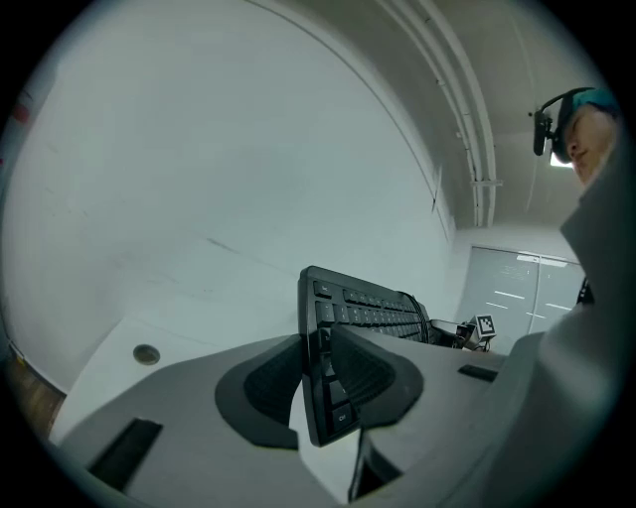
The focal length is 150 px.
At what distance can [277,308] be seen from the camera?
0.488 metres

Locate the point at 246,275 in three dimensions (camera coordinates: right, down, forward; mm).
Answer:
(-217, 63, 424)

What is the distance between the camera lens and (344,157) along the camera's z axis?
1.883 feet

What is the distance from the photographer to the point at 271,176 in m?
0.429

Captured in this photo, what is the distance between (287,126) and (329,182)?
256 mm

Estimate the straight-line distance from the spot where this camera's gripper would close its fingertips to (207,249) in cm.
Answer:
40.5

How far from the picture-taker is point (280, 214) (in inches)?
18.21

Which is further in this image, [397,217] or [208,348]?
[397,217]

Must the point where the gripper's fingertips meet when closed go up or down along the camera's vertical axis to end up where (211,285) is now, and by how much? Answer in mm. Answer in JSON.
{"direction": "down", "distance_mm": 35}

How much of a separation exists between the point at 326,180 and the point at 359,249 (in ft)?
1.115

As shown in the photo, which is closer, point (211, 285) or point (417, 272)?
point (211, 285)

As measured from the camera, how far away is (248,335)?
0.439 metres

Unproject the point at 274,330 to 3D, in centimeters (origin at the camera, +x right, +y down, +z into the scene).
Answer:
(-15.8, 27.4, 48.9)

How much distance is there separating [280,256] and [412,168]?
1.163m

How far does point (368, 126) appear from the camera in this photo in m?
0.635

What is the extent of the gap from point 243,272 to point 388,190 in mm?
824

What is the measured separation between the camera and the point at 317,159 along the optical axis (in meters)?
0.507

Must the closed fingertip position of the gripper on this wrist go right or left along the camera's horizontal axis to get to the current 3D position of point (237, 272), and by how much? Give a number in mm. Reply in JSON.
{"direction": "left", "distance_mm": 249}

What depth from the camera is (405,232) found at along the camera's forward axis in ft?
3.071

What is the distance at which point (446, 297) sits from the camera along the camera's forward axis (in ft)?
6.177

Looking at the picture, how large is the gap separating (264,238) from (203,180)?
0.807ft

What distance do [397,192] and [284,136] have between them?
732 millimetres

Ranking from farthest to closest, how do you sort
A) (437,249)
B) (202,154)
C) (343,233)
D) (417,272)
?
(437,249) → (417,272) → (343,233) → (202,154)

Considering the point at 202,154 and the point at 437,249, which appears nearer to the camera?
the point at 202,154

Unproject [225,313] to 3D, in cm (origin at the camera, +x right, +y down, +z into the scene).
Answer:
(-28.5, 17.8, 39.4)

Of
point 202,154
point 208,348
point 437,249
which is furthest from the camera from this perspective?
point 437,249

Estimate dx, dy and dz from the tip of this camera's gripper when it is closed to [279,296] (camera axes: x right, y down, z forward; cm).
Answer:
(-14.1, 8.9, 37.8)
